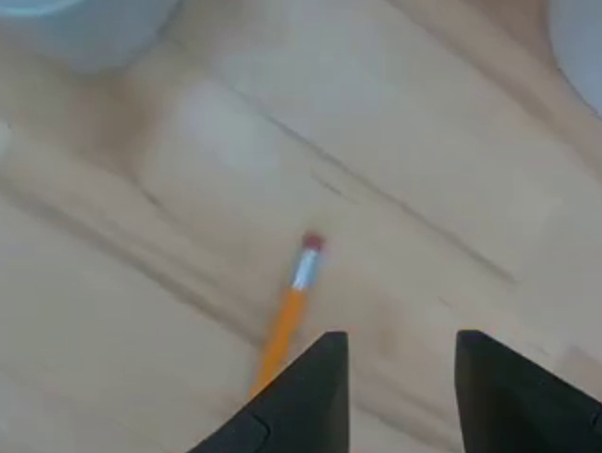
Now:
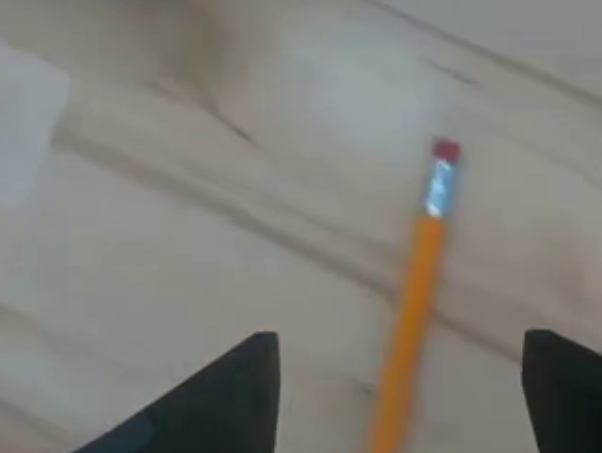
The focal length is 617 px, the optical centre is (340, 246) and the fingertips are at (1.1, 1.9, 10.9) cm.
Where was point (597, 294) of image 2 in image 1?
[403, 352]
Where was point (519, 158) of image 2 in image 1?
[364, 253]
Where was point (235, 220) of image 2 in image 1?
[142, 273]
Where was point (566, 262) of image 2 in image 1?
[383, 329]
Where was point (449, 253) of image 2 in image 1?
[306, 317]
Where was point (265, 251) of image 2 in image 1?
[164, 300]
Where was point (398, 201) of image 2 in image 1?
[271, 274]
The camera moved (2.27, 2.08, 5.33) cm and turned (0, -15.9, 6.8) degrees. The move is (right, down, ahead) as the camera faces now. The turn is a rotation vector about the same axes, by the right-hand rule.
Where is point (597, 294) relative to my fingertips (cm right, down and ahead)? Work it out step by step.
Match in image 1: (403, 352)
Lens distortion: small
Without the rotation = (403, 352) rotated by (0, 15.9, -6.8) degrees = (599, 340)
Shift in y = 340 - 294 = 46 px
Pixels from centre = 340 - 246 = 94 px
Depth = (focal length * move down - pixels from centre * move ahead) / shift = (617 * 2.08 - 94 * 5.33) / 46 = (1283.36 - 501.02) / 46 = 782.34 / 46 = 17.0 cm
Right of the camera = (x - centre x) * depth / focal length = (597 - 340) * 17.0 / 617 = 7.1 cm
Down from the camera = (y - centre y) * depth / focal length = (294 - 246) * 17.0 / 617 = 1.3 cm
Offset = (right, down, depth) - fingertips = (7.1, 1.3, 17.0) - (1.1, 1.9, 10.9) = (6.0, -0.6, 6.1) cm
Between the fingers? no
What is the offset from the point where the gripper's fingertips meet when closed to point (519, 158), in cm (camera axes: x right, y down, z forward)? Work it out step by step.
Match in image 1: (364, 253)
Lens distortion: small
Without the rotation = (364, 253) rotated by (0, 15.9, -6.8) degrees = (542, 240)
Shift in y = 240 - 158 = 82 px
Pixels from centre = 240 - 246 = -6 px
Depth = (focal length * move down - pixels from centre * move ahead) / shift = (617 * 2.08 - (-6) * 5.33) / 82 = (1283.36 - (-31.98)) / 82 = 1315.34 / 82 = 16.0 cm
Right of the camera = (x - centre x) * depth / focal length = (519 - 340) * 16.0 / 617 = 4.6 cm
Down from the camera = (y - centre y) * depth / focal length = (158 - 246) * 16.0 / 617 = -2.3 cm
Offset = (right, down, depth) - fingertips = (4.6, -2.3, 16.0) - (1.1, 1.9, 10.9) = (3.5, -4.2, 5.1) cm
Between the fingers? no
